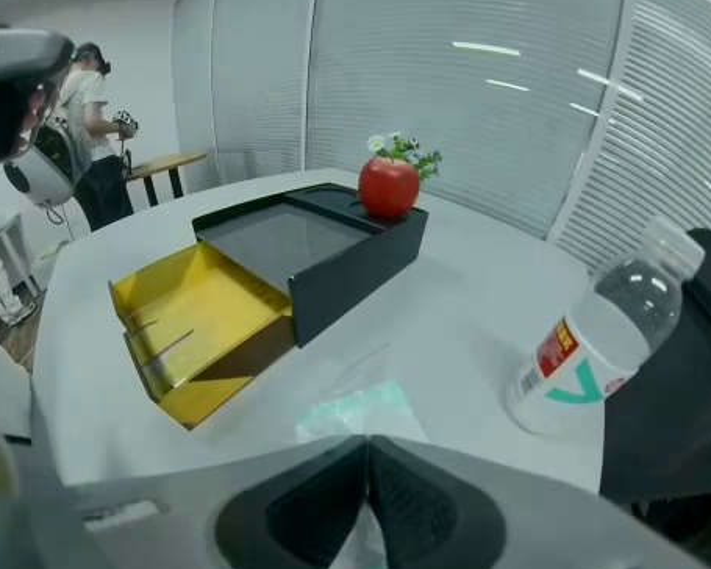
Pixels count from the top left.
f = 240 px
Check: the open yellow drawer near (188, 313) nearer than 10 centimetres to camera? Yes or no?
No.
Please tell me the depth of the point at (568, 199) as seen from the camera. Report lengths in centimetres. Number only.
50.9
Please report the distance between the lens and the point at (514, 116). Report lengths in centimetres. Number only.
53.5
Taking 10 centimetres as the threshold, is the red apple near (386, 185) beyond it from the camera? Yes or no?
Yes.
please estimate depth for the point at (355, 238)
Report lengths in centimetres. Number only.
27.7
